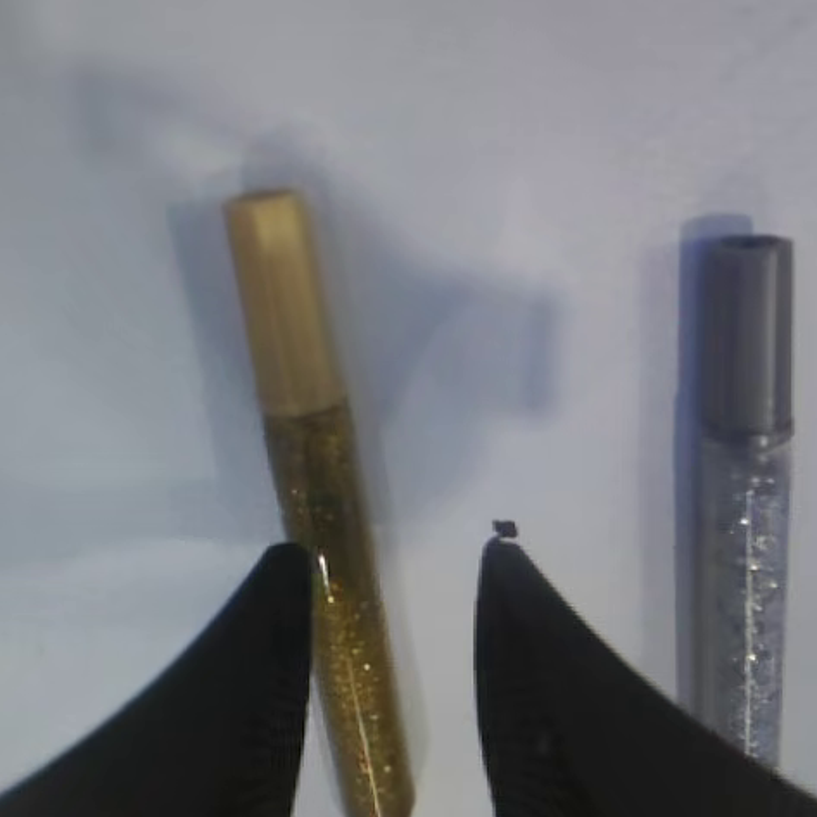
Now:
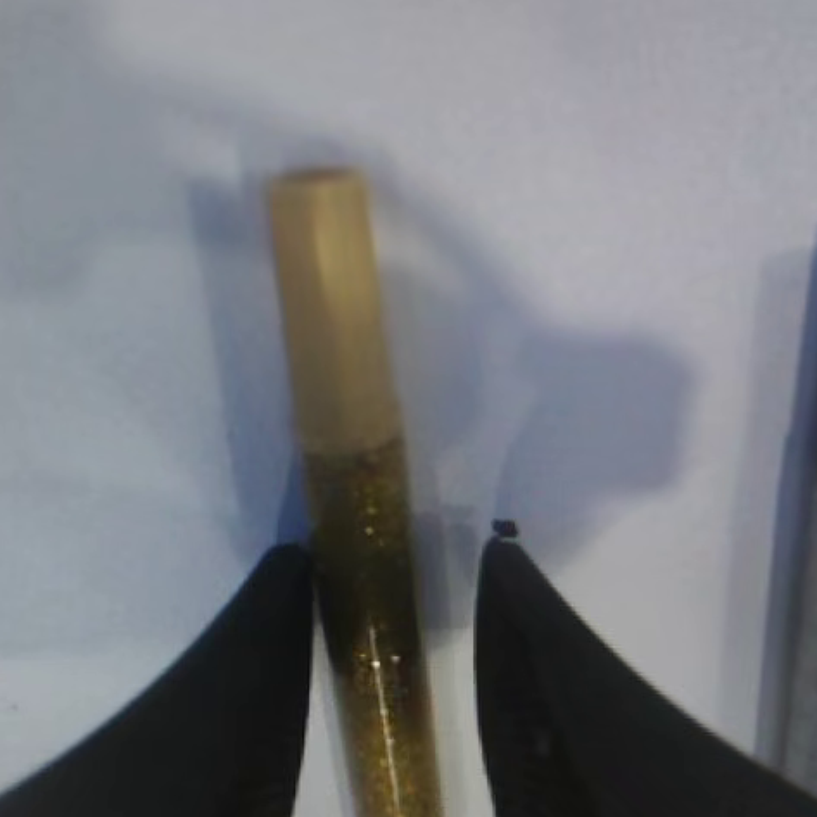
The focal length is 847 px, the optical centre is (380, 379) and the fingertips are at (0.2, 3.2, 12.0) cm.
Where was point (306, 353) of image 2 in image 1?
[264, 339]
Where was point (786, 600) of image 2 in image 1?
[688, 537]
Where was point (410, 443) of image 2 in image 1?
[353, 404]
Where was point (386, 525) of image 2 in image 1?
[332, 474]
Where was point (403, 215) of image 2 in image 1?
[338, 222]
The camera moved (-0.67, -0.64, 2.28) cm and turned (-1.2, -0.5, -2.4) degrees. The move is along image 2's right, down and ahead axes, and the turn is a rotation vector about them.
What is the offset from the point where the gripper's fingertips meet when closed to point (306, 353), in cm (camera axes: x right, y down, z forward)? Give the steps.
Match in image 1: (264, 339)
Lens distortion: small
Without the rotation = (264, 339) rotated by (1.2, 0.5, 2.4) degrees = (274, 317)
Disparity in y = 317 - 353 = -36 px
Pixels from centre = 317 - 379 = -62 px
Depth = (focal length * move down - pixels from centre * move ahead) / disparity = (847 * (-0.64) - (-62) * 2.28) / (-36) = (-542.08 - (-141.36)) / (-36) = -400.72 / (-36) = 11.1 cm
Right of the camera = (x - centre x) * depth / focal length = (306 - 380) * 11.1 / 847 = -1.0 cm
Down from the camera = (y - centre y) * depth / focal length = (353 - 379) * 11.1 / 847 = -0.3 cm
Offset = (right, down, depth) - fingertips = (-1.0, -0.3, 11.1) - (0.2, 3.2, 12.0) = (-1.2, -3.5, -0.9) cm
Between the fingers? no
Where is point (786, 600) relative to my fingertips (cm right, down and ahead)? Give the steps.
Match in image 1: (688, 537)
Lens distortion: small
Without the rotation = (688, 537) rotated by (1.2, 0.5, 2.4) degrees = (689, 532)
Disparity in x = 689 - 786 = -97 px
Pixels from centre = 689 - 380 = 309 px
Depth = (focal length * move right - pixels from centre * move ahead) / disparity = (847 * (-0.67) - 309 * 2.28) / (-97) = (-567.49 - 704.52) / (-97) = -1272.01 / (-97) = 13.1 cm
Right of the camera = (x - centre x) * depth / focal length = (786 - 380) * 13.1 / 847 = 6.3 cm
Down from the camera = (y - centre y) * depth / focal length = (600 - 379) * 13.1 / 847 = 3.4 cm
Offset = (right, down, depth) - fingertips = (6.3, 3.4, 13.1) - (0.2, 3.2, 12.0) = (6.1, 0.2, 1.1) cm
Between the fingers? no
